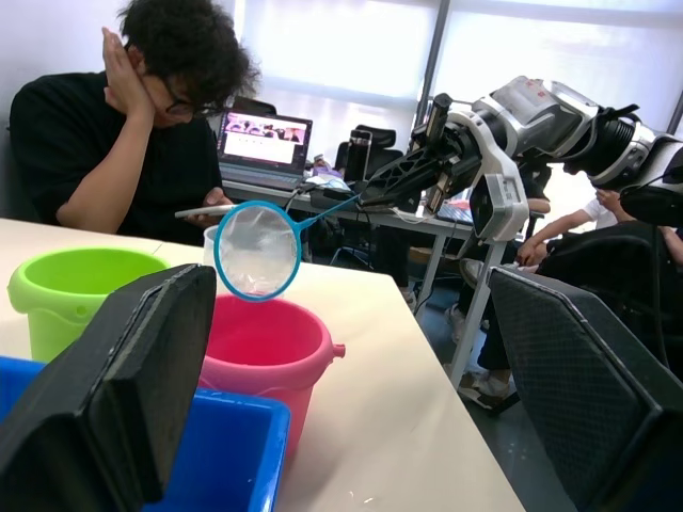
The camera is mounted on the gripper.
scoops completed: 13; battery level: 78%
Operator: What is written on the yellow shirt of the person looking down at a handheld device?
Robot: The shirt is black, not yellow.
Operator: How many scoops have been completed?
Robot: 13 scoops have been completed.
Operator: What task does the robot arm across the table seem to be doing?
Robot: It seems to be holding a small net over the buckets, perhaps to scoop or move something.
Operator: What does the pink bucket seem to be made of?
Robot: It seems to be made of plastic.
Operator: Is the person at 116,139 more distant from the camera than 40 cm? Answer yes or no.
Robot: Yes
